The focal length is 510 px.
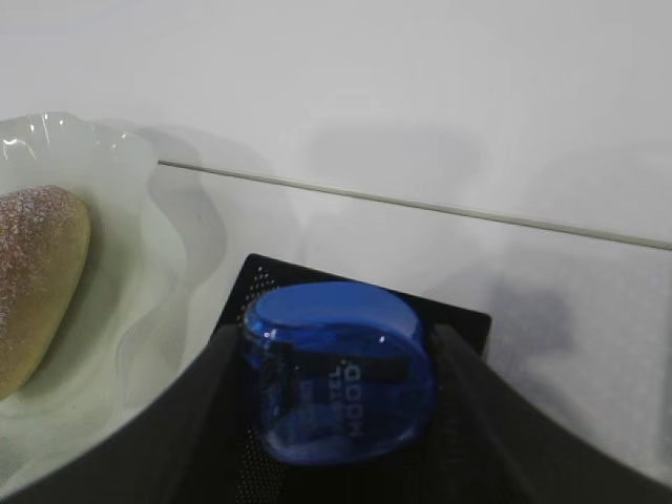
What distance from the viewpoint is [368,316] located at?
0.329ft

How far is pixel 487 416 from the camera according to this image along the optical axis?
0.080 meters

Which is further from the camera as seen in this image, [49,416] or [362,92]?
[362,92]

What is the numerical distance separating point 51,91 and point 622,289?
39.4 cm

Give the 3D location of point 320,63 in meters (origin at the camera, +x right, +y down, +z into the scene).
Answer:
(-0.011, -0.107, 0.329)

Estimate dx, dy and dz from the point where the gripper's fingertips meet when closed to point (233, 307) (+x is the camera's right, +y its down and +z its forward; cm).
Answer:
(-2.8, -0.4, 2.5)

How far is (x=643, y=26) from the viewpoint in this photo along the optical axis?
28.0 cm

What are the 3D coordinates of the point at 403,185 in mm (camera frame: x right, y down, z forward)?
(35, -25, 275)

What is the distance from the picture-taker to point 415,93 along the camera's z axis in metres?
0.300

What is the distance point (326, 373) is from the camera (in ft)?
0.328

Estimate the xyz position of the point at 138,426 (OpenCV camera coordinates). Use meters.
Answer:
(-0.030, 0.030, 0.079)

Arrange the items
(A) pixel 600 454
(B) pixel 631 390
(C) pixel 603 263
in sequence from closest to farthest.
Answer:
(A) pixel 600 454, (B) pixel 631 390, (C) pixel 603 263

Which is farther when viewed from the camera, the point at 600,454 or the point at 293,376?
the point at 293,376

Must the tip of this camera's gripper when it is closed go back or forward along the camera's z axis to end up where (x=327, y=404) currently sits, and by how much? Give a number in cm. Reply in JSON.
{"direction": "back", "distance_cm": 1.9}

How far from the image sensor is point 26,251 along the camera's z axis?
0.249 metres

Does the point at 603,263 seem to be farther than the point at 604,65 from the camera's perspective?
No

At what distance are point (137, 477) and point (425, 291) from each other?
19.3 centimetres

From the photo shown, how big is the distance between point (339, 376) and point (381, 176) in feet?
0.627

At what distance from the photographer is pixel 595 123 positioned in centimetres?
26.2

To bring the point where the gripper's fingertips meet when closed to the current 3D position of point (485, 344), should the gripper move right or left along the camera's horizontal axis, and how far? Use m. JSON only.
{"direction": "right", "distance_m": 0.037}

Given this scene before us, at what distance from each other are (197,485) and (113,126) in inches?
12.84

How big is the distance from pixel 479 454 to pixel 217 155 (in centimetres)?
27.1

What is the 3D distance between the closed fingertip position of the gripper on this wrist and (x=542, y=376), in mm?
134

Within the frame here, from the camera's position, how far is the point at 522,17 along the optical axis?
0.304 metres

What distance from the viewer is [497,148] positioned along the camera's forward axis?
27.0 centimetres

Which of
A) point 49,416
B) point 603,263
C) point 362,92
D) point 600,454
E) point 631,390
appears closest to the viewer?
point 600,454

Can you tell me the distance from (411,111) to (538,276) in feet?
0.386
